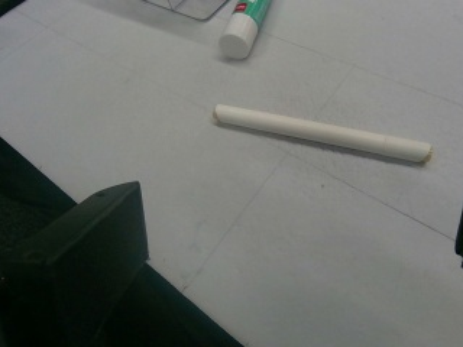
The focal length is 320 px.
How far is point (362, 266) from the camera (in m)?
0.175
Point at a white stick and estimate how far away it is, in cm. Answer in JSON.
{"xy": [413, 151], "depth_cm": 19.3}
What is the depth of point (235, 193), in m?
0.206
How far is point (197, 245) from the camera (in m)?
0.193
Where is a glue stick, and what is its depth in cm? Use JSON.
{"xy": [239, 36], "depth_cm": 24.3}
